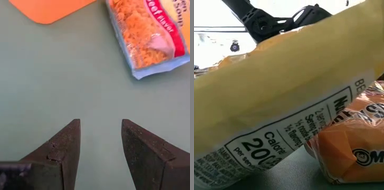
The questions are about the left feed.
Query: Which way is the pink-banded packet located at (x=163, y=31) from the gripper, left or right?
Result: My answer: right.
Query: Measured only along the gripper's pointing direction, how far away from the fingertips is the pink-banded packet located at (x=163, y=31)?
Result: 0.115 meters in the pointing direction.
